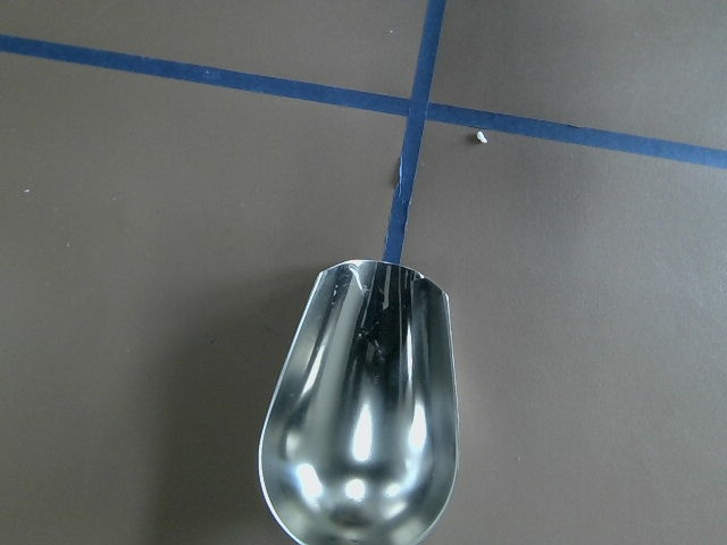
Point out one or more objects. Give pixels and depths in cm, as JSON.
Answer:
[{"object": "metal scoop", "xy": [360, 409], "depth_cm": 27.5}]

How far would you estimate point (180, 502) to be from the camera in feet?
0.98

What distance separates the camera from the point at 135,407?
302mm

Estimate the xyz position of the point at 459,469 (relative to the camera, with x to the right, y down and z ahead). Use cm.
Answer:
(5.4, 11.3, 29.8)

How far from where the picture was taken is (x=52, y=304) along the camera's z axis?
0.997 feet

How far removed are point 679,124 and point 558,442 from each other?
0.19m

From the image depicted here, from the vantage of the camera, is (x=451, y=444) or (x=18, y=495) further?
(x=18, y=495)

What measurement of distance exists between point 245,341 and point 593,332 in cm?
19.8

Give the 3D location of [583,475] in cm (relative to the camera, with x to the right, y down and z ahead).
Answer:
(12.3, 11.5, 29.6)

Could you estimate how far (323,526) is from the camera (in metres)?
0.27

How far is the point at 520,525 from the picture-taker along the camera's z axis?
296mm

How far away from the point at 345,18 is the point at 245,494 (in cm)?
28.0

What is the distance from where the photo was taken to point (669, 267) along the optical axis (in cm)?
29.8

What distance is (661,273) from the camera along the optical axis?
0.977ft

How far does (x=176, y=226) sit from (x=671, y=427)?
304 mm

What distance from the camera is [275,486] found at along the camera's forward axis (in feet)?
0.87
